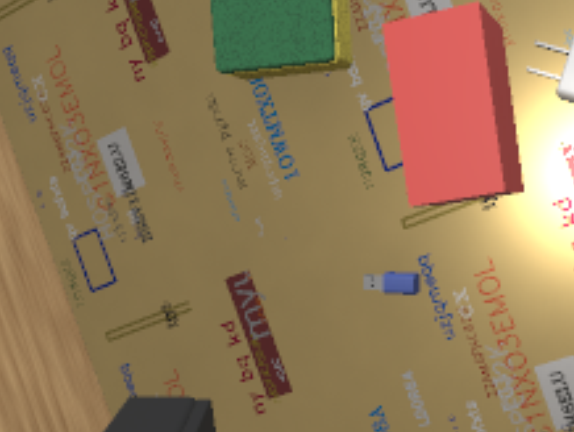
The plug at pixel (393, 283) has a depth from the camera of 408 mm.
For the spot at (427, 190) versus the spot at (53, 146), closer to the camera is the spot at (427, 190).
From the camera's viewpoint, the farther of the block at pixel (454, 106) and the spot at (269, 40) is the spot at (269, 40).
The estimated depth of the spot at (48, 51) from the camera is 518 mm.
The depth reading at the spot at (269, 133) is 452 mm.
